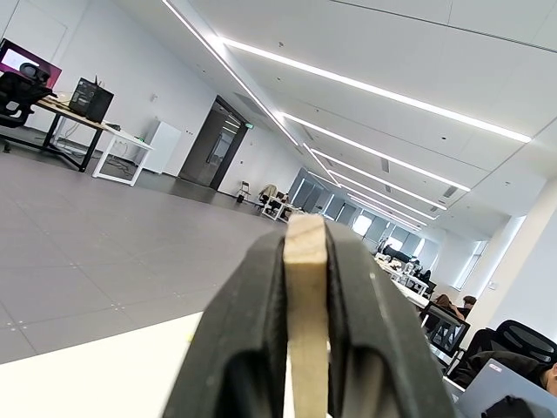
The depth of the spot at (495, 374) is 34.1 inches.
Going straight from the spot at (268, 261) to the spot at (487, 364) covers 44.9 inches.
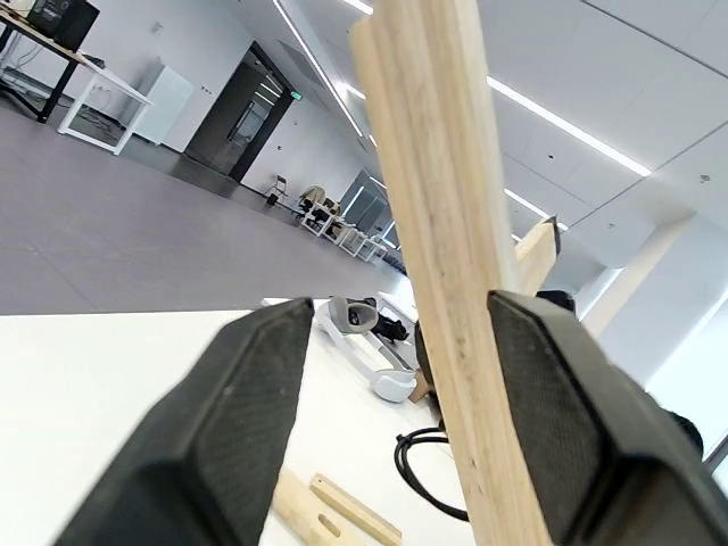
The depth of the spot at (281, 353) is 3.1 inches.
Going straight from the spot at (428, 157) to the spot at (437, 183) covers 0.4 inches.
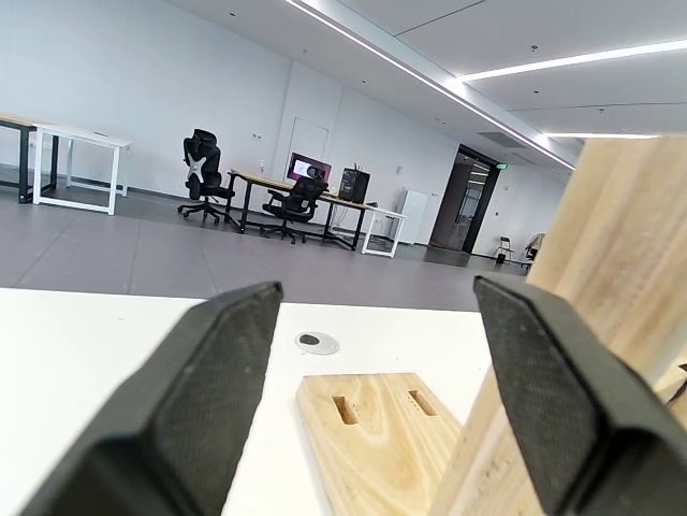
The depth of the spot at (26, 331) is 12.4 inches.
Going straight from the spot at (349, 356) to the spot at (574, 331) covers 16.1 inches.
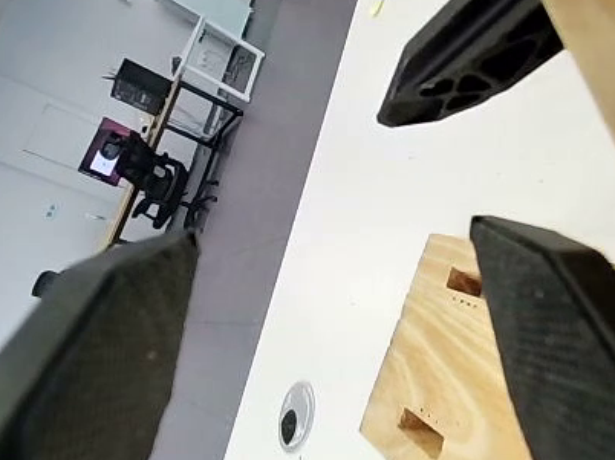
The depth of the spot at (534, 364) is 2.9 inches.
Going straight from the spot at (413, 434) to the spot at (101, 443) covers 6.6 inches.
